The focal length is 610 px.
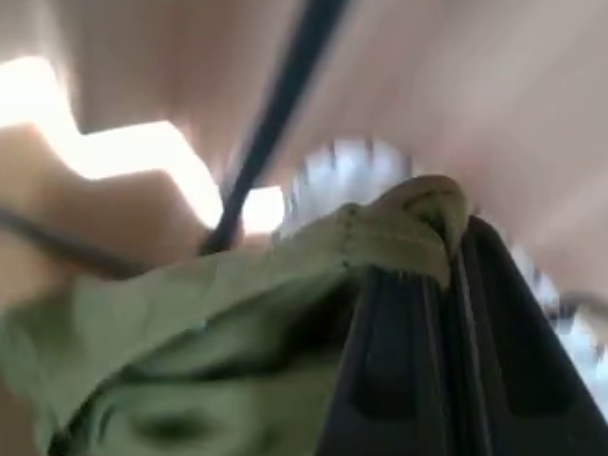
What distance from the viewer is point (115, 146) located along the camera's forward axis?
87.5 cm

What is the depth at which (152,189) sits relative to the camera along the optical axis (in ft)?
2.882

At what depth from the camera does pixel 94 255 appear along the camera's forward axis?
0.815m

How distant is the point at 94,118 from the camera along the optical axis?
88.3 cm

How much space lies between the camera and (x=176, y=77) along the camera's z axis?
80.0cm

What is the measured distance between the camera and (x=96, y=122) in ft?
2.923
